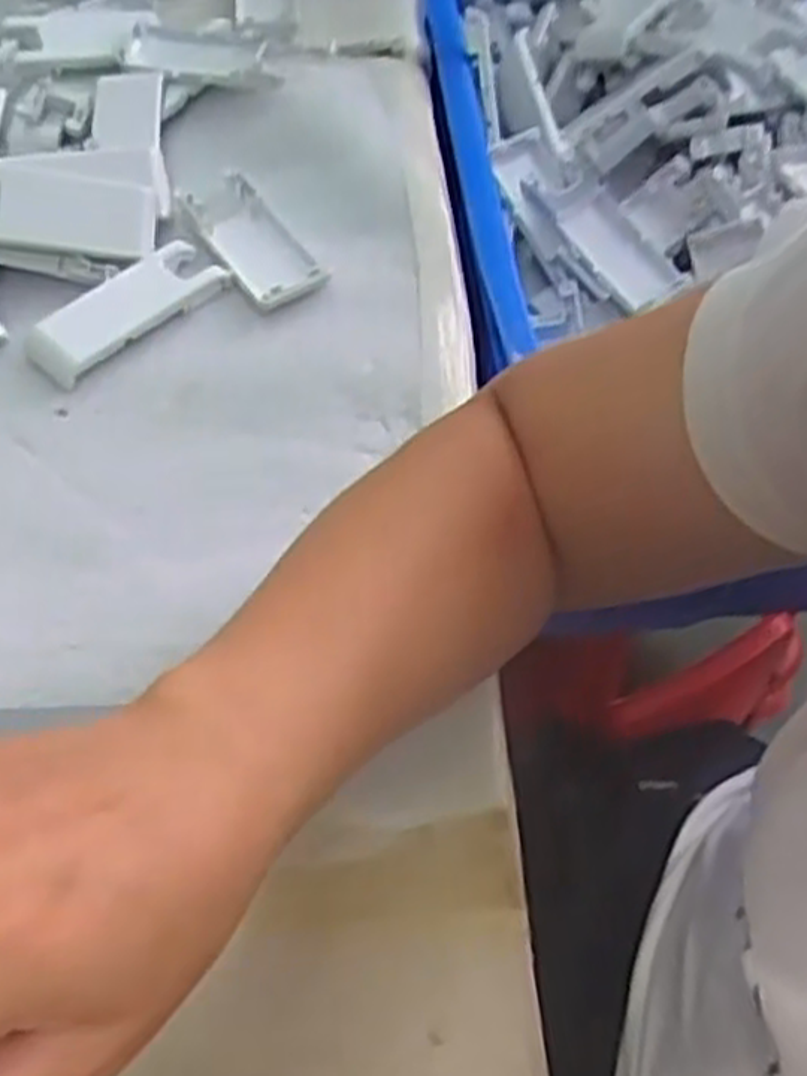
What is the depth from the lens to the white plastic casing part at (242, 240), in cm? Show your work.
Edge pixels: (207, 191), (299, 298)
True size across the view ≈ 7.2 cm
Apparent size = sqrt((299 - 207)^2 + (298 - 191)^2) = 141 px
Focal length ≈ 1120 px
Distance = focal length * true size / apparent size = 1120 * 7.2 / 141 = 57.2 cm
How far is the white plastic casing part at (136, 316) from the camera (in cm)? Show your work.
Edge pixels: (46, 374), (215, 265)
True size across the view ≈ 9.9 cm
Apparent size = sqrt((215 - 46)^2 + (374 - 265)^2) = 201 px
Distance = focal length * true size / apparent size = 1120 * 9.9 / 201 = 55.2 cm
